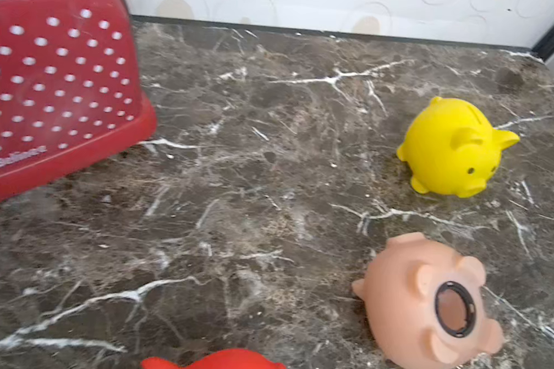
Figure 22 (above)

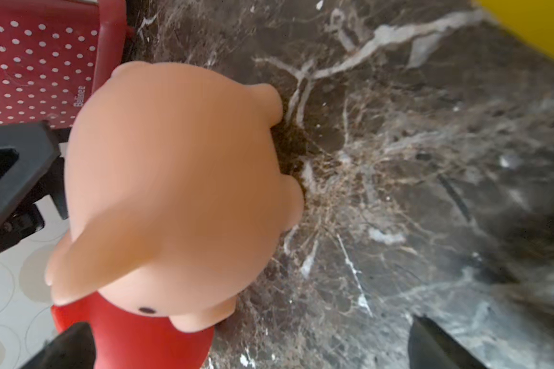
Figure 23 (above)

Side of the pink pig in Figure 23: left.
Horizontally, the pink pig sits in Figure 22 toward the right.
